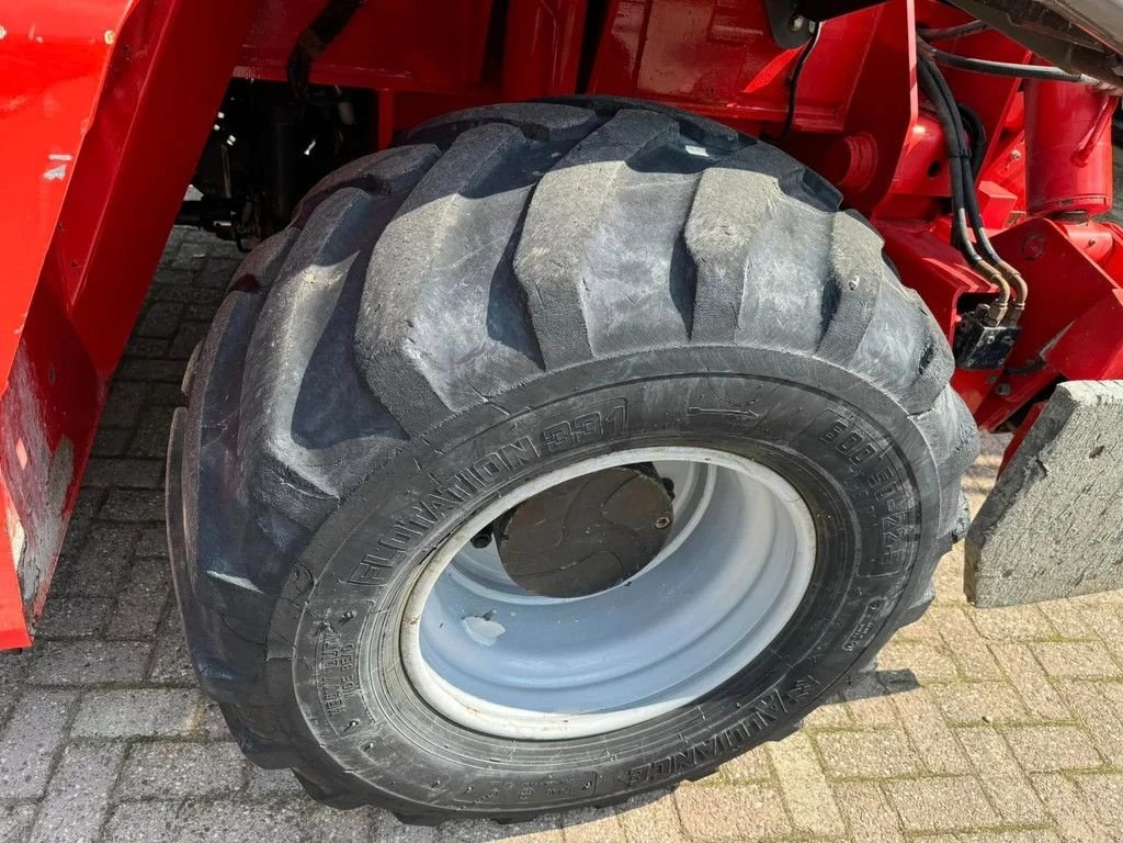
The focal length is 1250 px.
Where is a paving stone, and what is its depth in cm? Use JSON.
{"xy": [138, 712], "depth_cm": 215.9}
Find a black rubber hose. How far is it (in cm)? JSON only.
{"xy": [973, 201], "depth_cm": 207.3}
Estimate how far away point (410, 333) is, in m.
1.521
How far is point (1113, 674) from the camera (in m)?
2.496
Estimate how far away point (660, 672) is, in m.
2.051
